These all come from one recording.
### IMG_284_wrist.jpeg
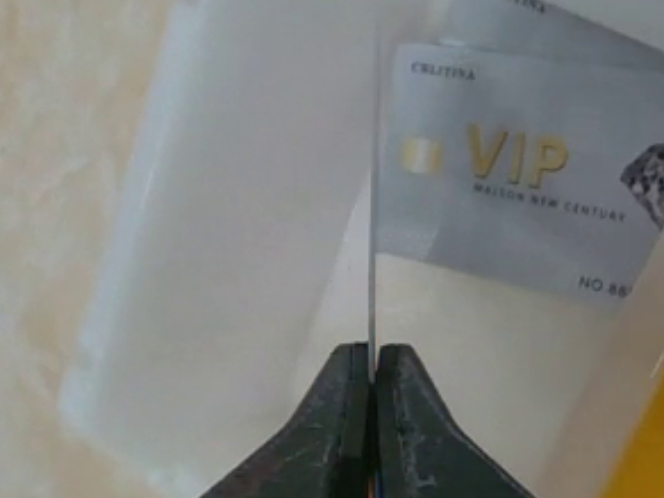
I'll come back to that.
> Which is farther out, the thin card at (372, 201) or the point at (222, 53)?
thin card at (372, 201)
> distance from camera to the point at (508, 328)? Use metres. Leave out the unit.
0.246
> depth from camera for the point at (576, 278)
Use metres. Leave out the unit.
0.227
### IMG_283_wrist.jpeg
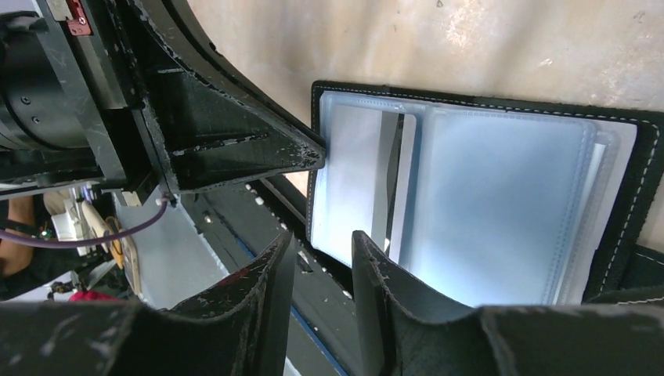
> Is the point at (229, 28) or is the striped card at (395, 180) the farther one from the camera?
point at (229, 28)
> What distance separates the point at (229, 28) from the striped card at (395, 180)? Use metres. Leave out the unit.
0.185
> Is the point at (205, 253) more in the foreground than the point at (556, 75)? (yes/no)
No
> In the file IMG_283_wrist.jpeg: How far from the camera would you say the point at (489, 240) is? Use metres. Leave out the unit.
0.136
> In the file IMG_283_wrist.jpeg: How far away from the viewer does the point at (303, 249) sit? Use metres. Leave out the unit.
0.250
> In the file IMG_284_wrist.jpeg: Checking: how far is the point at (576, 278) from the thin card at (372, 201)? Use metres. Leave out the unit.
0.065
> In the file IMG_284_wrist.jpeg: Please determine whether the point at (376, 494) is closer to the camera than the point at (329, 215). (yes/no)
Yes
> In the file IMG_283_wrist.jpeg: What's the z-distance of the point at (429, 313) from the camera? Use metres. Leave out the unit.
0.065
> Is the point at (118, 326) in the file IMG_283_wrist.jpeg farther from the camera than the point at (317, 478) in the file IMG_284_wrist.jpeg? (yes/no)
No
